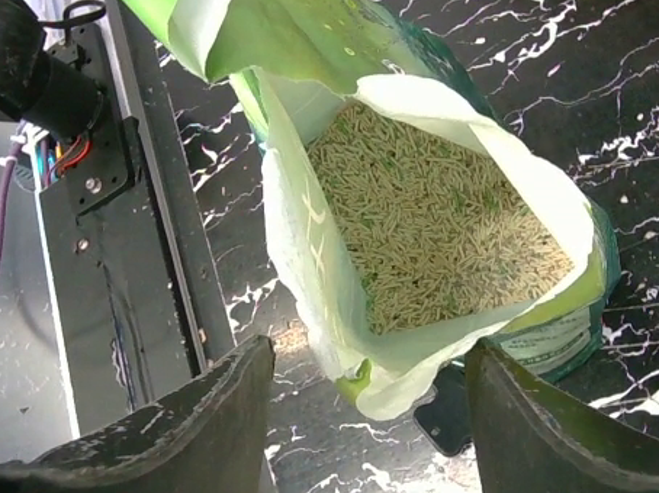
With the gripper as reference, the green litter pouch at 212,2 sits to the left.
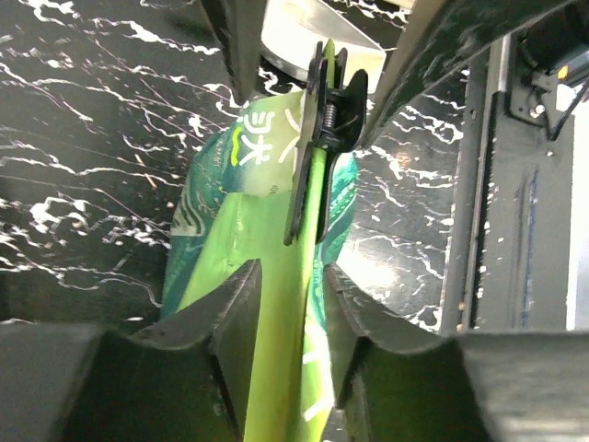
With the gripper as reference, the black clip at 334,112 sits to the right.
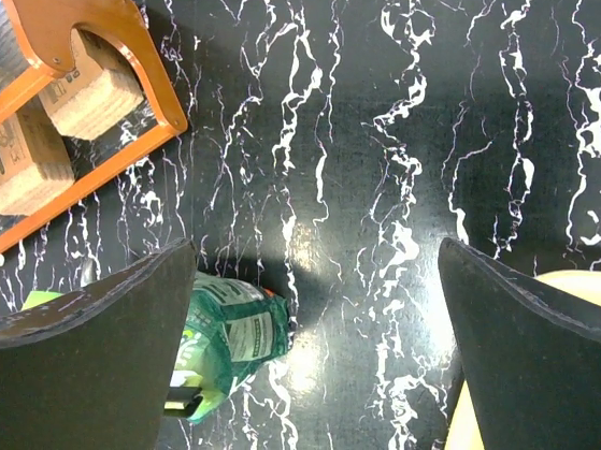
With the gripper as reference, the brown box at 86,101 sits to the left.
